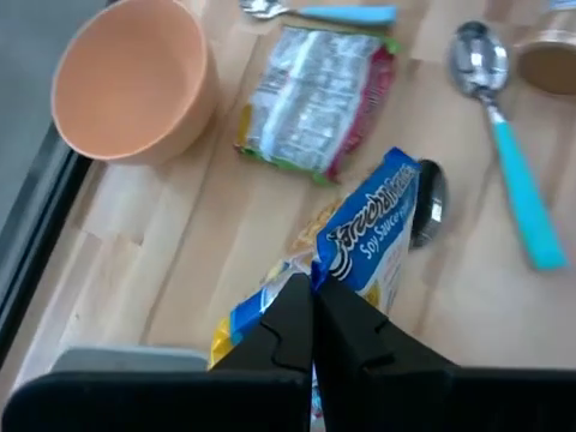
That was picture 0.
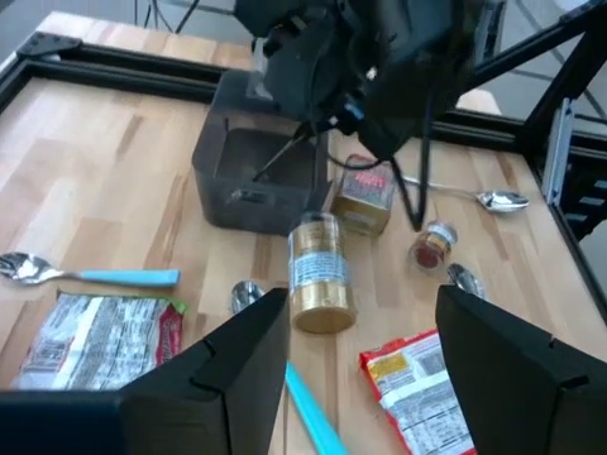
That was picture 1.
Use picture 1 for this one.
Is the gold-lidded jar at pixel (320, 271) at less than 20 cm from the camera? No
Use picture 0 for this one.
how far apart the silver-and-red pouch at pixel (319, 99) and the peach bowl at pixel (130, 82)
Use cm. 19.4 cm
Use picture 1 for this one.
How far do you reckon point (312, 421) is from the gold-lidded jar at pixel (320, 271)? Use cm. 12.4 cm
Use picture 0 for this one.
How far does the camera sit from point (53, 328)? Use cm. 36.7 cm
